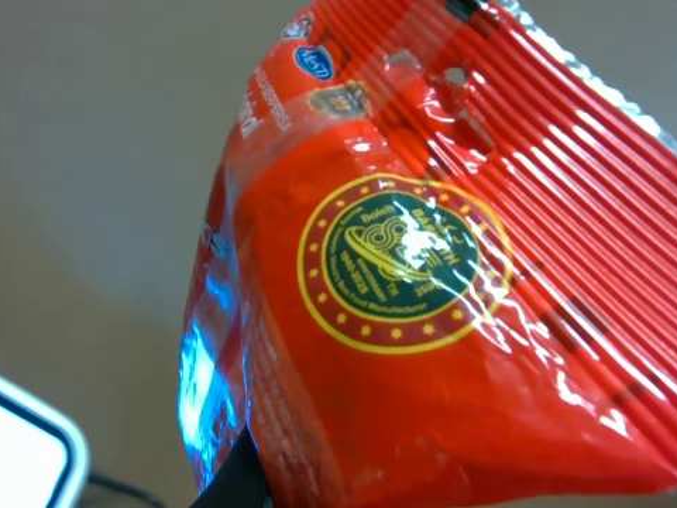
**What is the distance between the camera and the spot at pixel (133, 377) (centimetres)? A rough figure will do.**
approximately 29 cm

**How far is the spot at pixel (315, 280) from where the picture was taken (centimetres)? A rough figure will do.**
approximately 6 cm

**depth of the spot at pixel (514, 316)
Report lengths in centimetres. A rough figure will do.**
approximately 6 cm

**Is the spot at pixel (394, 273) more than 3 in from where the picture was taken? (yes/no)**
no

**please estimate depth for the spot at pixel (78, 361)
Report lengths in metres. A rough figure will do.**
approximately 0.28 m

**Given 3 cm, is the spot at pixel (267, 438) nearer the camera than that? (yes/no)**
no

